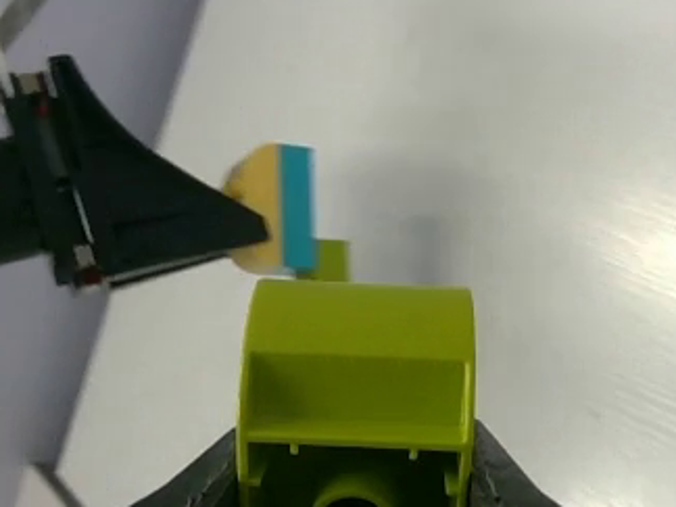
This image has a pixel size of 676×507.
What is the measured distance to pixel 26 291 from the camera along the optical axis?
767mm

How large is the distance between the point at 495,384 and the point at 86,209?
22.4cm

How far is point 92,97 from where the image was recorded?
0.377 metres

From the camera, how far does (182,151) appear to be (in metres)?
0.728

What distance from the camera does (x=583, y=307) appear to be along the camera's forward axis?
0.405 m

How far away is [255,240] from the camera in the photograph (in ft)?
1.327

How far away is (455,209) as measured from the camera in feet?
1.581

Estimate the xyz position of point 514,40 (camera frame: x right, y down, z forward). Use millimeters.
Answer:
(102, -121, 477)

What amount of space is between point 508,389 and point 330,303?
0.326 metres

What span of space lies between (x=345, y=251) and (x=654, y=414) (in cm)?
17.5

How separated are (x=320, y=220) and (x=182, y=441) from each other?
0.214 meters

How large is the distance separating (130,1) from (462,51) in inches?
14.99

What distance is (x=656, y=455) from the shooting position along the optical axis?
14.14 inches

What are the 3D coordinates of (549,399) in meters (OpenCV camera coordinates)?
(0.108, 0.075, 0.407)

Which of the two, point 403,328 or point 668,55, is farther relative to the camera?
point 668,55

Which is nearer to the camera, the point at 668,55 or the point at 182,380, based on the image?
the point at 668,55

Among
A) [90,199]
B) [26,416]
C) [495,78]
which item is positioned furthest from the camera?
[26,416]

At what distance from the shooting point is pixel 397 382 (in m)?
0.114

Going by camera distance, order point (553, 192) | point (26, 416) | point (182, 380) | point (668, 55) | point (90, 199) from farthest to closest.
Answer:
point (26, 416) > point (182, 380) > point (553, 192) > point (668, 55) > point (90, 199)

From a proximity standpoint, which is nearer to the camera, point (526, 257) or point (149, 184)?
point (149, 184)

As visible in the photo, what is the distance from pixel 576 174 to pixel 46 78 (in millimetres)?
259

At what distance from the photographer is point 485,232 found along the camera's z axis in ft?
1.515

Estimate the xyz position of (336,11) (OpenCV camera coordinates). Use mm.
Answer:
(0, -172, 606)
